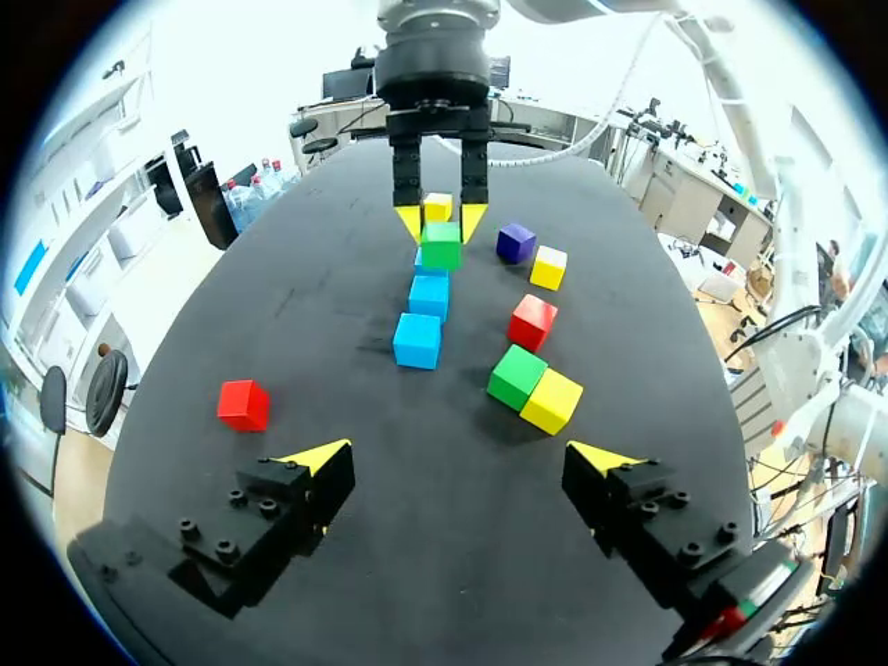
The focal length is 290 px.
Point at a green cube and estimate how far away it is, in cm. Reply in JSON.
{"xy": [519, 371], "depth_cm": 19.6}
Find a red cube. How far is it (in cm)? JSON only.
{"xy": [534, 315], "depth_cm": 22.7}
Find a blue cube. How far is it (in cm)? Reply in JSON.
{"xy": [418, 333], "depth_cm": 21.1}
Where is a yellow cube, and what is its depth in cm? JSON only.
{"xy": [552, 401], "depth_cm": 18.3}
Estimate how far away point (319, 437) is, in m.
0.187
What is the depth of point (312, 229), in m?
0.351
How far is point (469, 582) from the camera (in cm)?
13.4
